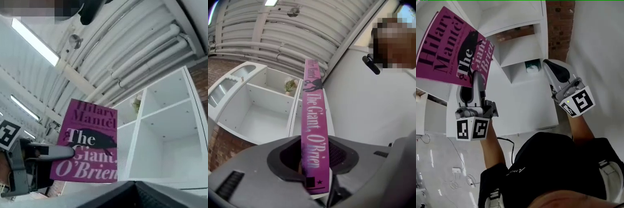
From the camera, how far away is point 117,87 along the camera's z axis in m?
1.640

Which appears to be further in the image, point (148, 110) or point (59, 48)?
point (59, 48)

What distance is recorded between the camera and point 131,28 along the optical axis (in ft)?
4.479

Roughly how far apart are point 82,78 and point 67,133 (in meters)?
1.996

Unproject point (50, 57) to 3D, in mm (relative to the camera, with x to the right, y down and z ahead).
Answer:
(-855, -730, 1706)

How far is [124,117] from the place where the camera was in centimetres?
104.8

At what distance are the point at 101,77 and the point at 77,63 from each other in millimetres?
516

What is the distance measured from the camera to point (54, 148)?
0.238 meters

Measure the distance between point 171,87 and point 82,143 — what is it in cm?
66.5

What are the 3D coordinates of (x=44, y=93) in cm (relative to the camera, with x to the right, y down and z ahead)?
(-179.0, -34.3, 327.6)

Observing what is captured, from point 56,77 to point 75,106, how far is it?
102.13 inches

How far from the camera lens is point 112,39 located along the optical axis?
1569 mm

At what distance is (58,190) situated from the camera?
6.192 ft

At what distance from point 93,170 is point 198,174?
0.450 metres

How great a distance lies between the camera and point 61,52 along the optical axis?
2039 millimetres

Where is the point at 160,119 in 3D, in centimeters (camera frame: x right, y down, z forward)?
(27.1, 7.0, 47.4)

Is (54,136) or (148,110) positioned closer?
(148,110)

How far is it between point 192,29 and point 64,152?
1.594 meters

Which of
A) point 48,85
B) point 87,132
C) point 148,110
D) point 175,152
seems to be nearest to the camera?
point 87,132

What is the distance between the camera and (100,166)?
252 mm

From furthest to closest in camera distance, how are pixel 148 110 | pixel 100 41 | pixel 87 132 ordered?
pixel 100 41 → pixel 148 110 → pixel 87 132

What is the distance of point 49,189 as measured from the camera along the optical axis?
2443mm

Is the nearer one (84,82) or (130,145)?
(130,145)
